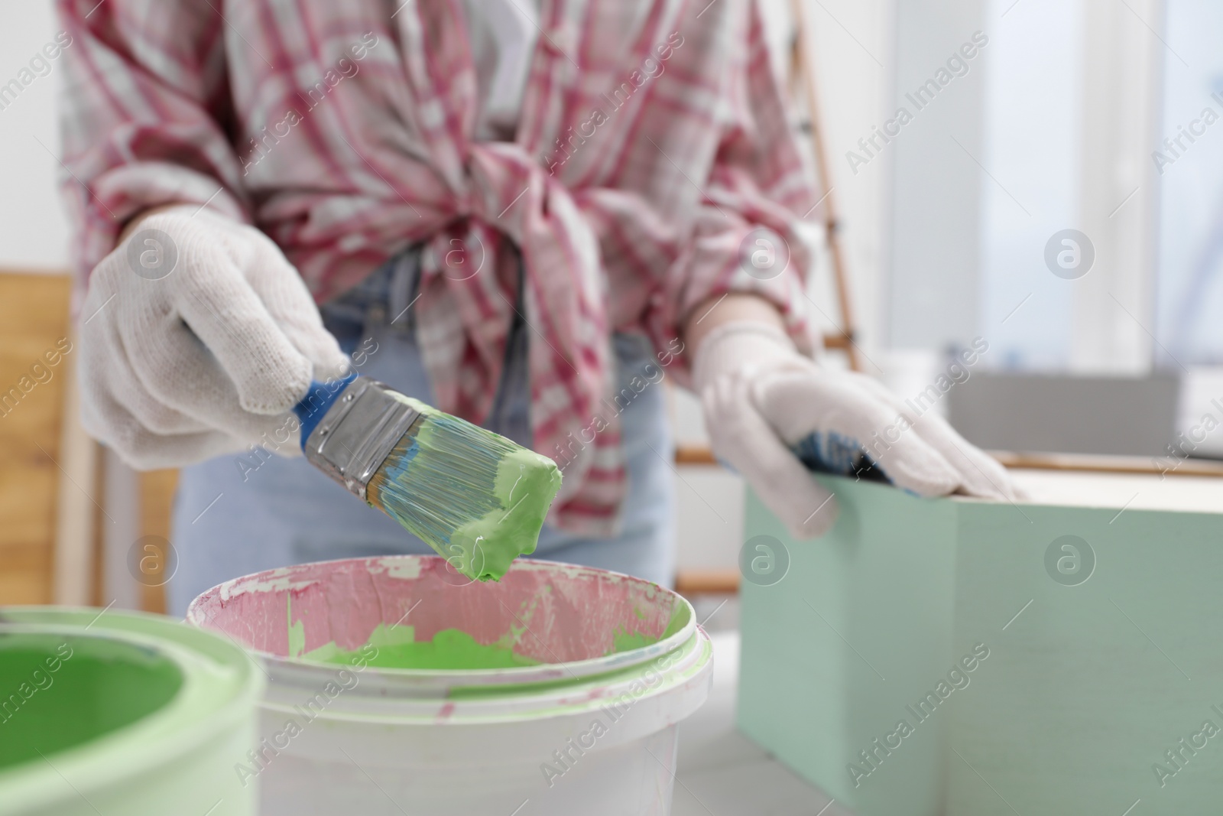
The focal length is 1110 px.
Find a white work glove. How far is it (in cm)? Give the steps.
Pixel: (823, 428)
Edges: (694, 379), (1014, 497)
Size in the image = √((1014 - 694)² + (497 - 379)²) = 341 px
True size ≈ 18.7 cm
Depth = focal length · true size / size in the image = 1110 · 18.7 / 341 = 60.9 cm
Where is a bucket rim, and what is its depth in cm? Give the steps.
Pixel: (446, 675)
Edges: (186, 620), (689, 638)
Size in the image = √((689 - 186)² + (638 - 620)²) = 503 px
True size ≈ 16.7 cm
Depth = focal length · true size / size in the image = 1110 · 16.7 / 503 = 36.9 cm
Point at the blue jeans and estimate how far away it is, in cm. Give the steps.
Pixel: (342, 526)
Edges: (177, 497), (669, 430)
Size in the image = √((669 - 177)² + (497 - 430)²) = 497 px
True size ≈ 33.1 cm
Depth = focal length · true size / size in the image = 1110 · 33.1 / 497 = 73.9 cm
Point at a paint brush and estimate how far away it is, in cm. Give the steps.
Pixel: (431, 473)
Edges: (301, 401), (538, 534)
Size in the image = √((538 - 301)² + (534 - 401)²) = 272 px
True size ≈ 10.9 cm
Depth = focal length · true size / size in the image = 1110 · 10.9 / 272 = 44.5 cm
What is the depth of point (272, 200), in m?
0.73
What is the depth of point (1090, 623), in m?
0.49
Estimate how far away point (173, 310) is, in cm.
51.8
